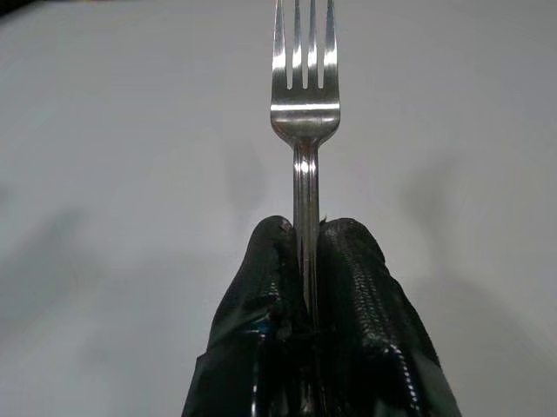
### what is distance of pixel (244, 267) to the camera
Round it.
approximately 8 centimeters

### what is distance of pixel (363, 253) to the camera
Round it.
approximately 7 centimeters

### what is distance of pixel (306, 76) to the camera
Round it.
approximately 12 centimeters

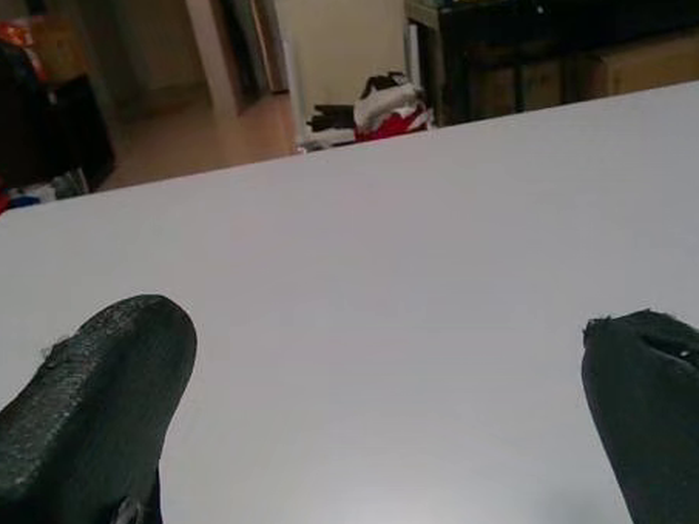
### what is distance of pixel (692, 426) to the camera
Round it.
approximately 7 centimeters

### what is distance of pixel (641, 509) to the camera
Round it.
approximately 8 centimeters

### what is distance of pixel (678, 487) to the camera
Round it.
approximately 8 centimeters

